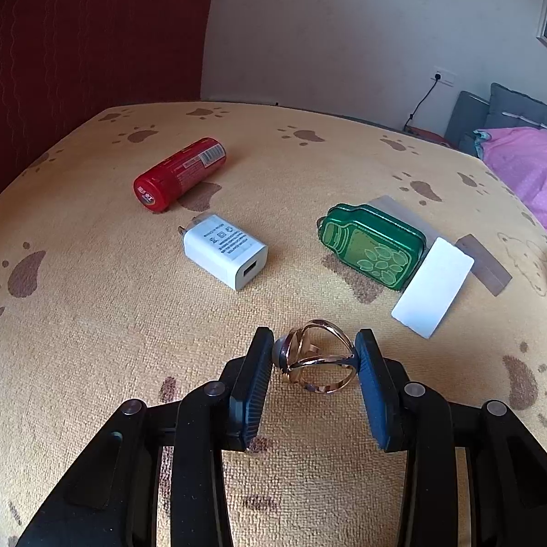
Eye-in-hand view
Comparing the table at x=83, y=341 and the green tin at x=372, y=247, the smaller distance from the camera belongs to the table.
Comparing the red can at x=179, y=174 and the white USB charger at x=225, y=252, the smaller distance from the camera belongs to the white USB charger.
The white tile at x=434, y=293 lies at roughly 16.4 centimetres from the camera.
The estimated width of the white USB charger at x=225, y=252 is 3.2 centimetres.
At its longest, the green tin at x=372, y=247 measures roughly 6.6 centimetres.
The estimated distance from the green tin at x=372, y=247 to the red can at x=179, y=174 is 15.1 centimetres.
